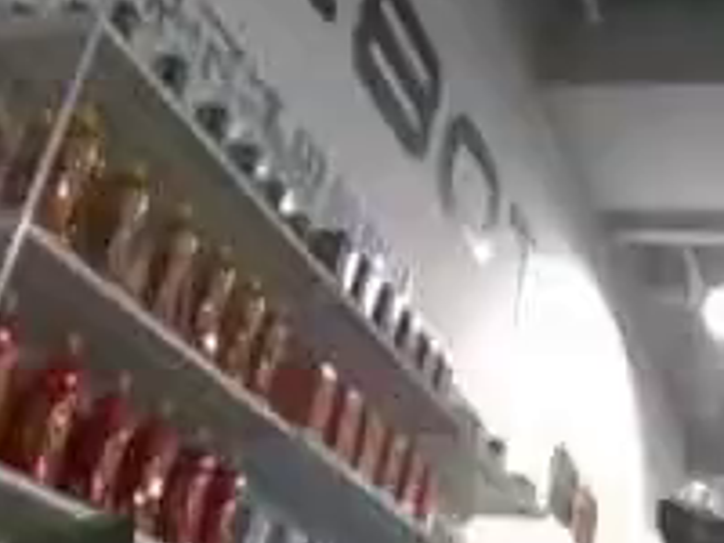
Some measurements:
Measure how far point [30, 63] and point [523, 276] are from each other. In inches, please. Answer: 130.3
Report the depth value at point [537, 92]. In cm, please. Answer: 495.9
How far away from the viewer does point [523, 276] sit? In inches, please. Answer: 190.5
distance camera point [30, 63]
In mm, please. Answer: 1745
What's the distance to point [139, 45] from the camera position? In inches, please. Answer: 69.9
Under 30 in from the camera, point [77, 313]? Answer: nope
